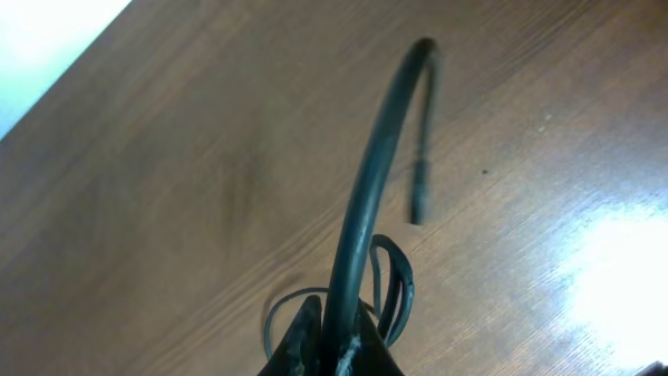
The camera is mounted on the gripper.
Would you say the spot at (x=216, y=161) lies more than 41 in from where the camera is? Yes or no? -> No.
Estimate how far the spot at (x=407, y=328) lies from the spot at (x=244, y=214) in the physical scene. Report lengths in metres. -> 0.233 m.
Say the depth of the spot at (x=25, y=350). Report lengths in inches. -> 19.6 in.
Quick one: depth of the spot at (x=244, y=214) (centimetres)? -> 44.6 cm.
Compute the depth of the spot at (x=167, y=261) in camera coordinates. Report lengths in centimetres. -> 46.3 cm.
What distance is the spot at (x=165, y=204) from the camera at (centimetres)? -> 46.7 cm.
